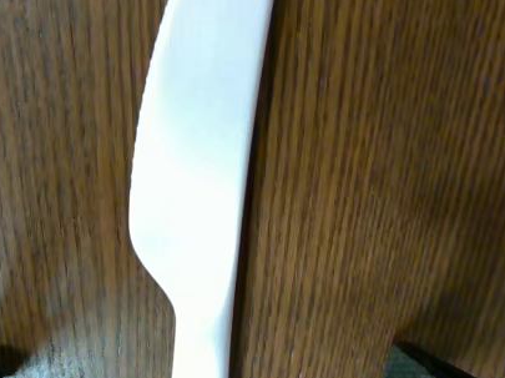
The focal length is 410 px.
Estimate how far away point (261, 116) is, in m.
0.077
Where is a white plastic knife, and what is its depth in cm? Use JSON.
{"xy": [203, 74], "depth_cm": 7.2}
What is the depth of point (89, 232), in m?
0.086
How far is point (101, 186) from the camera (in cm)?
8.2
